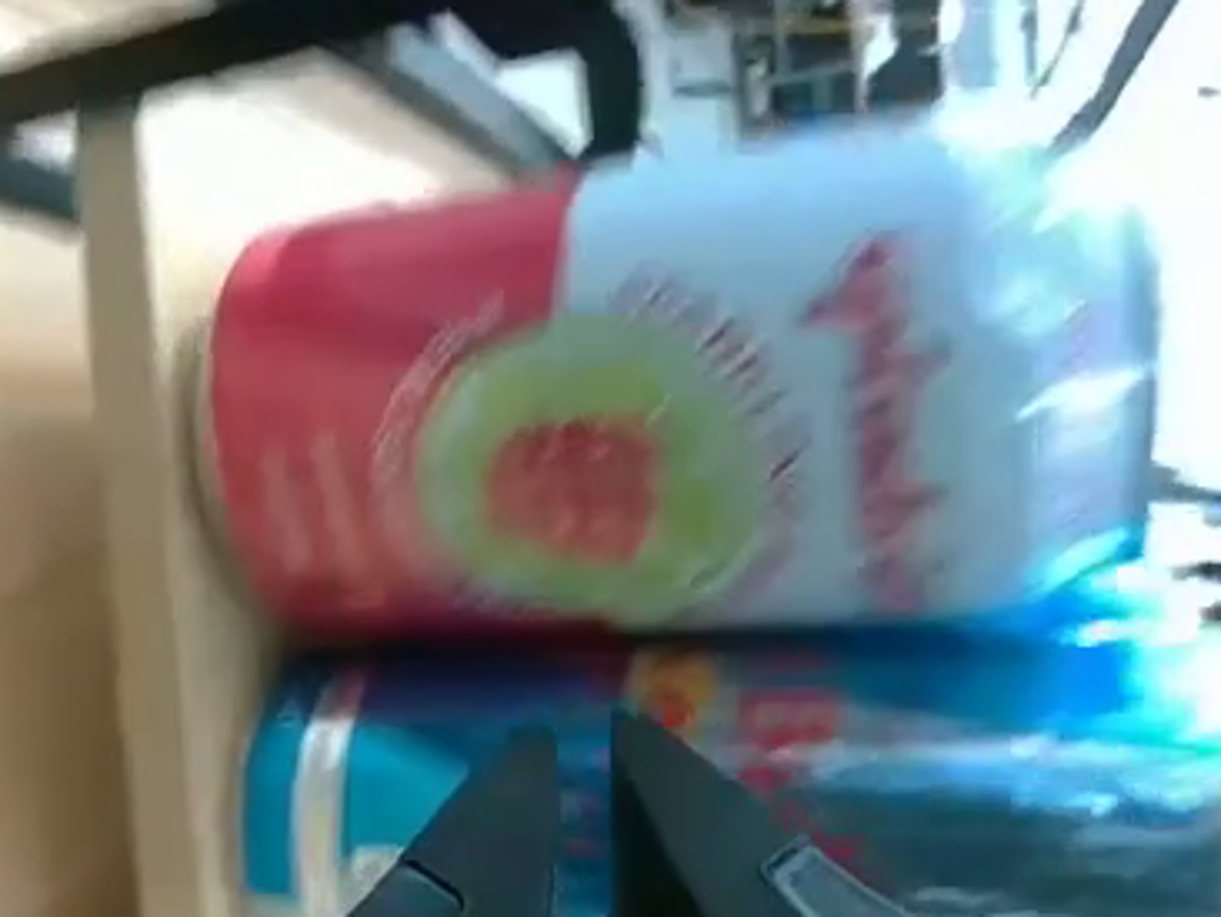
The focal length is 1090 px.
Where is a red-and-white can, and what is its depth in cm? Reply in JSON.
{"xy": [685, 395], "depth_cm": 12.5}
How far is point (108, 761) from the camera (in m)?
0.20
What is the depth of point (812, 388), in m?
0.12
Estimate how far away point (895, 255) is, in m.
0.12
